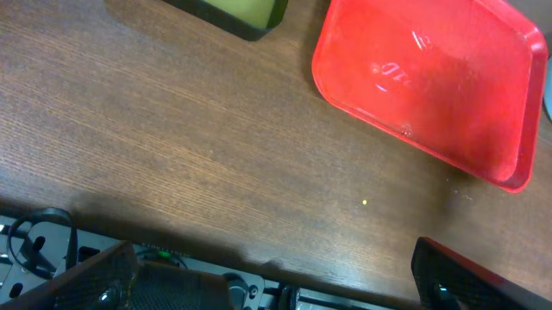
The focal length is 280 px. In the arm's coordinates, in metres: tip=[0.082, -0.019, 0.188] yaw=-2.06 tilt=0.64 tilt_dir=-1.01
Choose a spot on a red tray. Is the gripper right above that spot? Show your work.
Red tray: at (429, 65)
Going straight down, the gripper lands at: (206, 205)
Gap right in the picture ≈ 0.313 m
Gap up in the picture ≈ 0.197 m
Picture right, in the arm's axes = (cos(yaw), sin(yaw)) = (cos(-2.06), sin(-2.06)) = (-0.470, -0.883)
Picture up, in the arm's axes = (-sin(yaw), cos(yaw)) = (0.883, -0.470)
Move = gap right × picture right + gap up × picture up = 0.313 × (-0.470, -0.883) + 0.197 × (0.883, -0.470) = (0.027, -0.369) m
New position = tip + move = (0.082, -0.019) + (0.027, -0.369) = (0.109, -0.388) m
Length of the move = √(0.027² + (-0.369)²) = 0.370 m
Lined up (within 0.02 m)? 0.370 ≥ 0.02, so no
